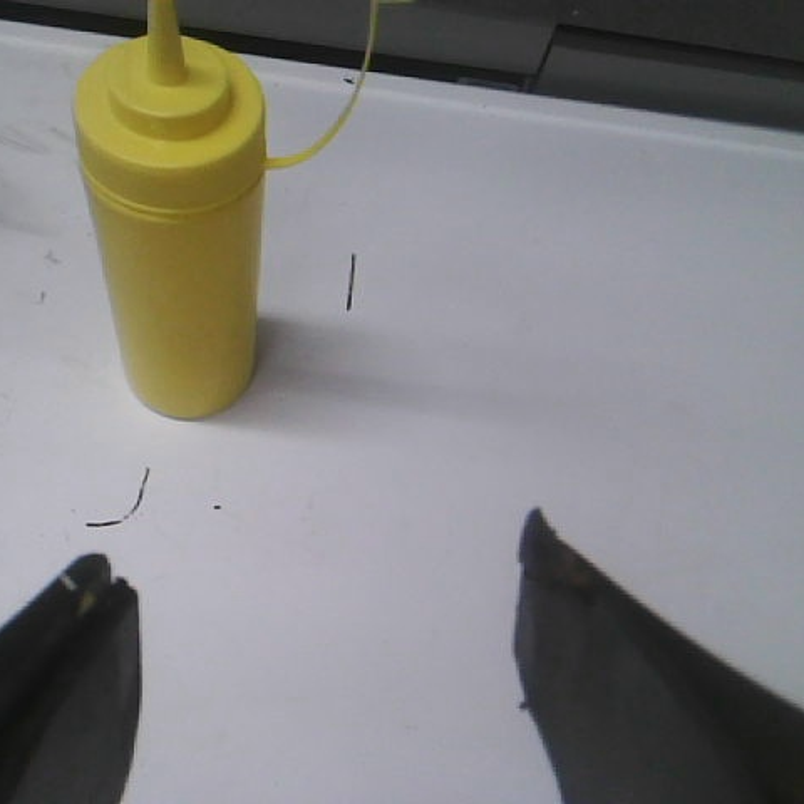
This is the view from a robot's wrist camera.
Input: If the goal is to get the bottle seen at x=168, y=108 farther from the photo's vertical midline, should I tap its left or right side? Format: JSON
Output: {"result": "right"}
Input: After turning this image 90 degrees to the right, is the bottle seen at x=168, y=108 in the bottom or top half? Format: JSON
Output: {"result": "top"}
